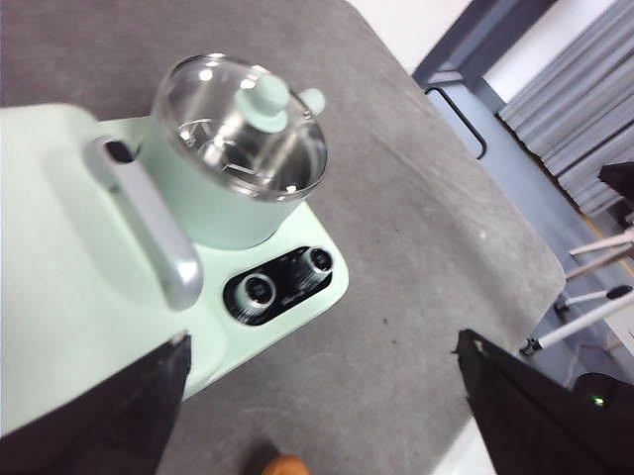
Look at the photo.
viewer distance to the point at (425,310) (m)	0.614
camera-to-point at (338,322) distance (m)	0.523
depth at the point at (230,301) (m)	0.391
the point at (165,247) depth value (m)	0.310
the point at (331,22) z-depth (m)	0.938
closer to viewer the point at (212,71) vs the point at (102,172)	point at (102,172)
